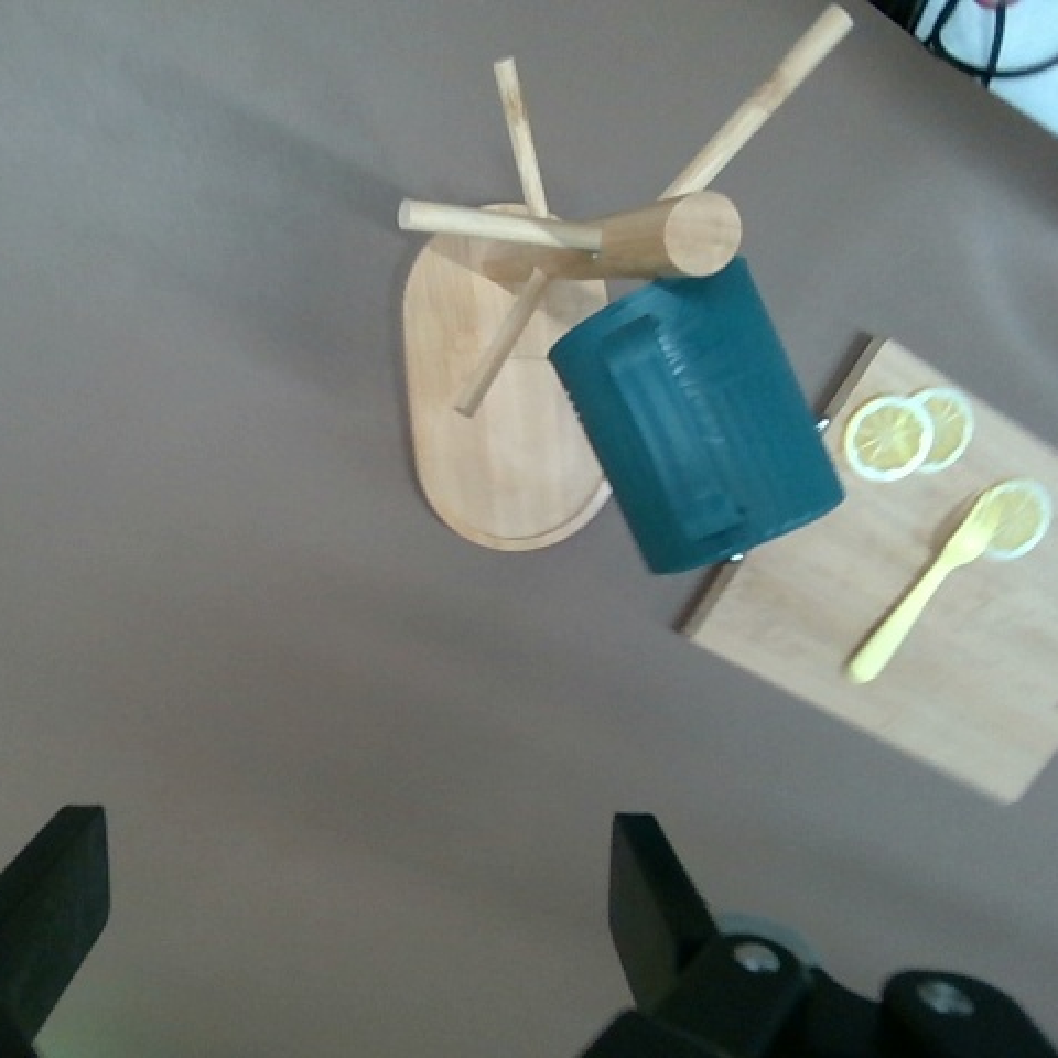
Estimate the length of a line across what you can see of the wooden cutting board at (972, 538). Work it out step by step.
True size ≈ 23.8 cm
Endpoints: (851, 721), (1039, 439)
Size in the image = √((1039 - 851)² + (721 - 439)²) = 339 px
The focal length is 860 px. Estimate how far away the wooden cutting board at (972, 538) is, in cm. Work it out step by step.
Distance = focal length × true size / size in the image = 860 × 23.8 / 339 = 60.4 cm
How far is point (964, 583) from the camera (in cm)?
61.4
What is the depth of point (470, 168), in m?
0.513
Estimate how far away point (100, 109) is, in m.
0.481
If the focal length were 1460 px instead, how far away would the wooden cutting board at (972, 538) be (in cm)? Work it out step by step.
Distance = focal length × true size / size in the image = 1460 × 23.8 / 339 = 102.5 cm
